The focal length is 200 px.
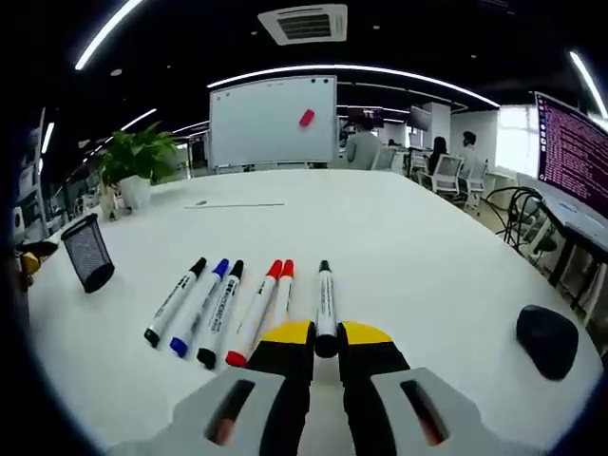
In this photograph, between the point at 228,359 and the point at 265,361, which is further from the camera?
the point at 228,359

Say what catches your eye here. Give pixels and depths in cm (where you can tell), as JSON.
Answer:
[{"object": "pen holder", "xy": [87, 253]}, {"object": "black-capped marker", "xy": [325, 299]}, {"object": "whiteboard", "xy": [273, 122], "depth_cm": 119.7}, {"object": "lit monitor", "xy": [575, 152]}, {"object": "black mouse", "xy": [546, 341]}]

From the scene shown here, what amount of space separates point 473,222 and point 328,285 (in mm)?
378

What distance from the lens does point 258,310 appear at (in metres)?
0.15

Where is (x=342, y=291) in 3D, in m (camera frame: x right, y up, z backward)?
(0.024, -0.060, -0.191)

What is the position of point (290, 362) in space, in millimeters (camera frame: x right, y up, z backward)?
(-11, -53, -67)

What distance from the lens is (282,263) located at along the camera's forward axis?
0.23 metres

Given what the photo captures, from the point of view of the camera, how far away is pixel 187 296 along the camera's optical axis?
17.3 cm

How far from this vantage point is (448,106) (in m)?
3.89

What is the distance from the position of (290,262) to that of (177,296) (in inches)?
5.25

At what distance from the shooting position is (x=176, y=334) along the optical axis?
0.383ft

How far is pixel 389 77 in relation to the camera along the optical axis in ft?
11.25

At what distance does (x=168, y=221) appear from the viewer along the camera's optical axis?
1.283 feet

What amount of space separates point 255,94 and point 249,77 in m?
3.48

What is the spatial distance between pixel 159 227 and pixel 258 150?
1.07 m

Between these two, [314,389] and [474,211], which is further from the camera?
[474,211]

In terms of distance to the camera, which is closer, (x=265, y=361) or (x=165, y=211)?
(x=265, y=361)

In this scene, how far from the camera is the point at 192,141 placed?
12.484ft
